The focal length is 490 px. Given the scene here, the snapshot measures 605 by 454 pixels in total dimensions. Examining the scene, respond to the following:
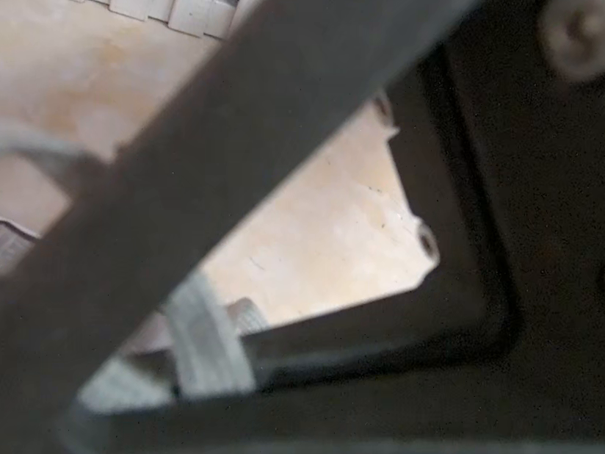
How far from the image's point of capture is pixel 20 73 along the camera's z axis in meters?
0.204

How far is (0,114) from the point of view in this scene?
7.43 inches

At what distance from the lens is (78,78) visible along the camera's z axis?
217 mm

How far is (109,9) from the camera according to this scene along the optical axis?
251mm

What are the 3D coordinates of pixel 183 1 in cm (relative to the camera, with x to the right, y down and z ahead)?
(-6.2, -11.0, 25.3)

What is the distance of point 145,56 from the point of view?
0.803 ft

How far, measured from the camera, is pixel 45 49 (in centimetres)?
21.8

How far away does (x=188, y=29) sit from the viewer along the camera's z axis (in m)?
0.267

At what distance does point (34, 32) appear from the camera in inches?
8.68

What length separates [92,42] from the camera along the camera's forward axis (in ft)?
0.764
